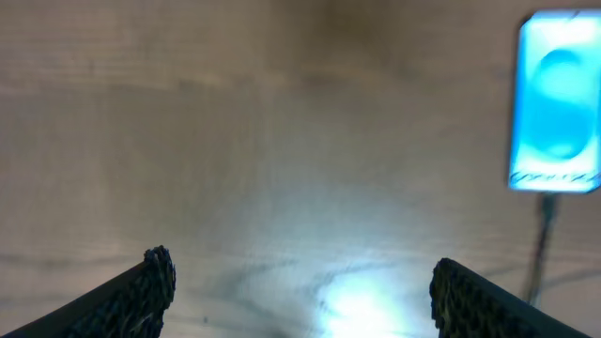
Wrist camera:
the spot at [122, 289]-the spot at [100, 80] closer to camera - The spot at [122, 289]
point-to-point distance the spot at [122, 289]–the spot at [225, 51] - 28 cm
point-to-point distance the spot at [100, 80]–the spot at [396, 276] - 37 cm
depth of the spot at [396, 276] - 31 cm
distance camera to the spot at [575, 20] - 27 cm
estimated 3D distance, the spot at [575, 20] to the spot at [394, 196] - 22 cm
